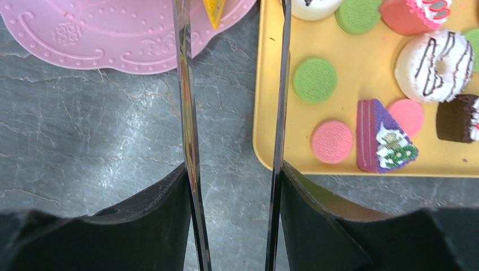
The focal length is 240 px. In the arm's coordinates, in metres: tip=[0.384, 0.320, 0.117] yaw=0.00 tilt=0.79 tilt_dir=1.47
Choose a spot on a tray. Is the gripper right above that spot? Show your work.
Tray: pixel (366, 56)
Where the gripper would land: (226, 144)
Gap right in the picture ≈ 0.144 m
Gap up in the picture ≈ 0.088 m
Picture right, in the arm's axes = (cos(yaw), sin(yaw)) = (cos(0.00), sin(0.00)) = (1.000, 0.000)
Picture up, in the arm's axes = (-sin(yaw), cos(yaw)) = (0.000, 1.000)
Move = gap right × picture right + gap up × picture up = 0.144 × (1.000, 0.000) + 0.088 × (0.000, 1.000) = (0.144, 0.088) m
Goal = tip + move = (0.384, 0.320) + (0.144, 0.088) = (0.528, 0.408) m
Length of the move = √(0.144² + 0.088²) = 0.169 m
Lined up (within 0.02 m)? 0.169 ≥ 0.02, so no
